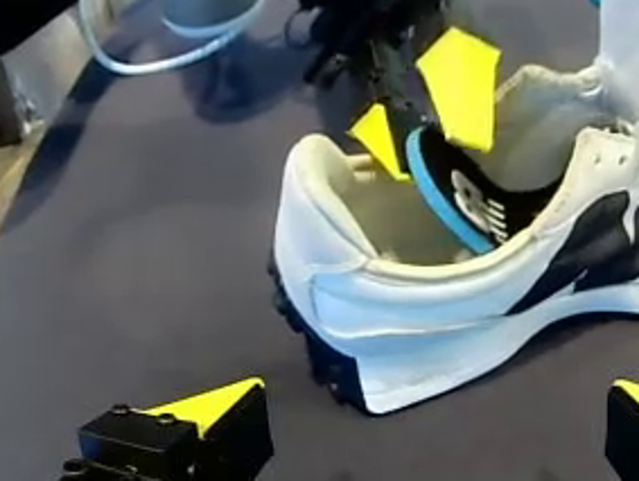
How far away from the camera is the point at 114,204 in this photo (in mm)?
361

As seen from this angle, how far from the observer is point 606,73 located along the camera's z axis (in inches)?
6.93

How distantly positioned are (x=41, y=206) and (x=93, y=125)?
10.9cm

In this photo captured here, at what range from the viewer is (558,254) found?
16.2 centimetres

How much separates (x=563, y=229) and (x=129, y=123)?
409 mm

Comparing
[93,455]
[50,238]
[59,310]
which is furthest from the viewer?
[50,238]

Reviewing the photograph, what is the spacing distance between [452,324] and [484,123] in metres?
0.076

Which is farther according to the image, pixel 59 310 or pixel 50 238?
pixel 50 238

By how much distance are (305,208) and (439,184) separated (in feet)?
0.147

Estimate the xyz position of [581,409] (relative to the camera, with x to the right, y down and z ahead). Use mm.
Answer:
(118, 83, 189)

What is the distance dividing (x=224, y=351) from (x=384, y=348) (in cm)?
10.7

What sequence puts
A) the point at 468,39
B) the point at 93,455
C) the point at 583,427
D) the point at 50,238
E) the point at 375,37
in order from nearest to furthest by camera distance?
1. the point at 93,455
2. the point at 468,39
3. the point at 583,427
4. the point at 375,37
5. the point at 50,238

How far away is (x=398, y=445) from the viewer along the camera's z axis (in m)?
0.204

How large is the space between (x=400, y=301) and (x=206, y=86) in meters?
0.355

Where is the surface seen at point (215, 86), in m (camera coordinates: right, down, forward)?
(-0.105, -0.144, 0.436)

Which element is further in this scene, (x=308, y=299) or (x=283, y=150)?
(x=283, y=150)

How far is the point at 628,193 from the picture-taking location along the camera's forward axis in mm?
164

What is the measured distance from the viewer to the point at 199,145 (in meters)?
0.380

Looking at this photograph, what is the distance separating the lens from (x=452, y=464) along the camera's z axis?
192 millimetres

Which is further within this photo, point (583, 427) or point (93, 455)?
point (583, 427)

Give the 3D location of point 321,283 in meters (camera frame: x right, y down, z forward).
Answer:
(0.001, 0.015, 0.166)

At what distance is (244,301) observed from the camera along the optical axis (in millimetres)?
275

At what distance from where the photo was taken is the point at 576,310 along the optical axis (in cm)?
20.8
